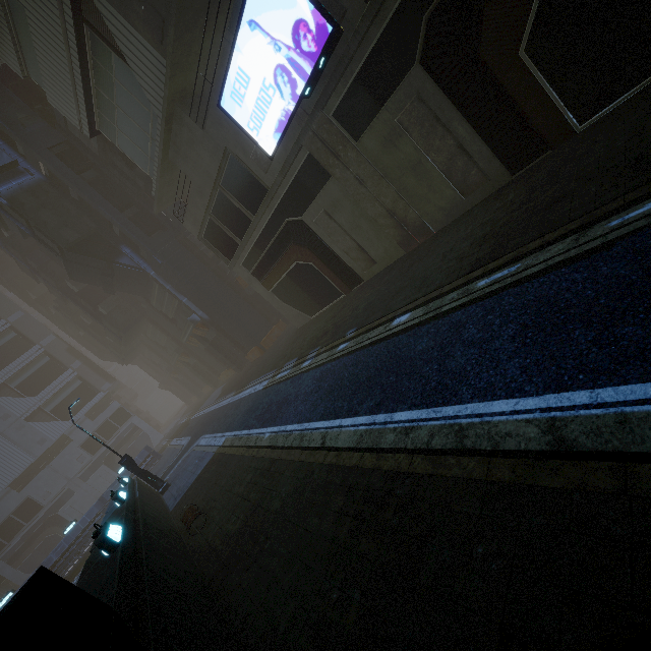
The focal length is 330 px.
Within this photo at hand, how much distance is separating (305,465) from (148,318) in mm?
37210

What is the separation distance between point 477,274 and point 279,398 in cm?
907

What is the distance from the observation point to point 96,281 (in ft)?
101

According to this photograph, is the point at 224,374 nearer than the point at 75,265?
No

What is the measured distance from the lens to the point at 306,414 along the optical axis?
952cm

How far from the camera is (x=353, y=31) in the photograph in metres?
9.45

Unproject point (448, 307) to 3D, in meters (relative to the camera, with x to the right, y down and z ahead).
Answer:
(2.76, -0.40, 7.34)

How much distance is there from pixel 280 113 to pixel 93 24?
34.6 feet

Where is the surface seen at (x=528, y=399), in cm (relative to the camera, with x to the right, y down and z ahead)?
(245, 89, 394)

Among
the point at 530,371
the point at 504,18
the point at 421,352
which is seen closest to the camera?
the point at 530,371

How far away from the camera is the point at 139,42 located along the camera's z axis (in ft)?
43.9

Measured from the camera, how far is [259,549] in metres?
6.23

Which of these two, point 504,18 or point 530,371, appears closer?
point 530,371

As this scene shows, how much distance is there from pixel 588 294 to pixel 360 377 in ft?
16.7

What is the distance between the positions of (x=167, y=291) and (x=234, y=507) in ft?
81.0

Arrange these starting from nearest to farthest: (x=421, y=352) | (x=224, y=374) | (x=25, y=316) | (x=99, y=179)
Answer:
(x=421, y=352)
(x=99, y=179)
(x=224, y=374)
(x=25, y=316)

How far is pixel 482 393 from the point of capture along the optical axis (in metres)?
4.60

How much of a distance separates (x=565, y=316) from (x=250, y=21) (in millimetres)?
12725

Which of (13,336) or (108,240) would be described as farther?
(13,336)

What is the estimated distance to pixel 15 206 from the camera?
2497cm

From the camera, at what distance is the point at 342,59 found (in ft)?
32.8

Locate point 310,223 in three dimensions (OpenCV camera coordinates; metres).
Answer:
(-0.70, -4.87, 15.51)

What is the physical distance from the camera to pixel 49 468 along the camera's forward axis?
48.3 m
